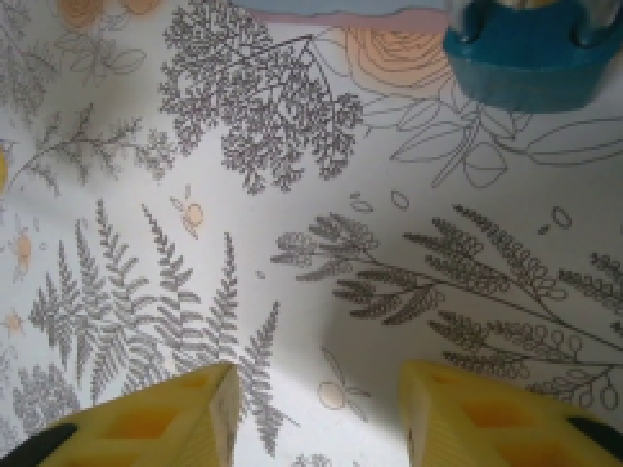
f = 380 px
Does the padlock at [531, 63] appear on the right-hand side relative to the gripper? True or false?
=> True
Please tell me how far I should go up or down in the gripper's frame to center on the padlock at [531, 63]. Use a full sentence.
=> For the arm to point straight at the padlock at [531, 63], its up/down shift in the gripper's own frame is 7.1 centimetres up.
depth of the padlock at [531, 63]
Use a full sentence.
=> The estimated depth of the padlock at [531, 63] from the camera is 5.7 centimetres.
